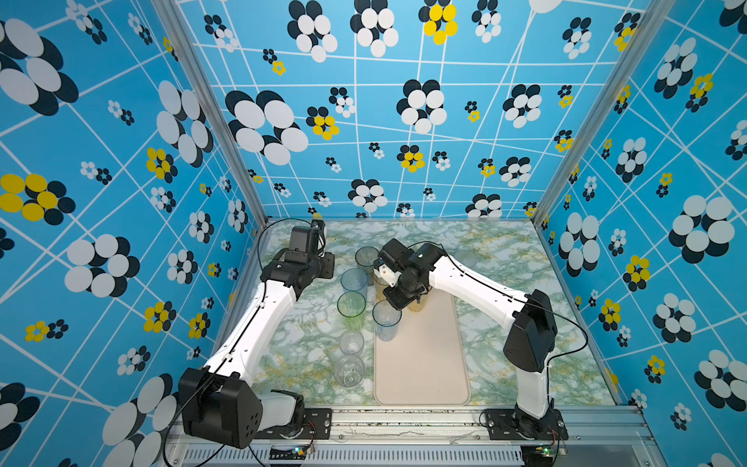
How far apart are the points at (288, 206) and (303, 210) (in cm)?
6.5
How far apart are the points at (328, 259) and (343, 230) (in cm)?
47.6
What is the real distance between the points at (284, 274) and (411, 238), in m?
0.69
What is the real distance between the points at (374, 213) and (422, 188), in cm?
23.4
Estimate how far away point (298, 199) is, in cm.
119.4
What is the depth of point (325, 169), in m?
1.08
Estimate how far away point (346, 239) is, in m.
1.16
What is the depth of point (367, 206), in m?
1.22
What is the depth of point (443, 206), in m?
1.23
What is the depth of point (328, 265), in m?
0.73
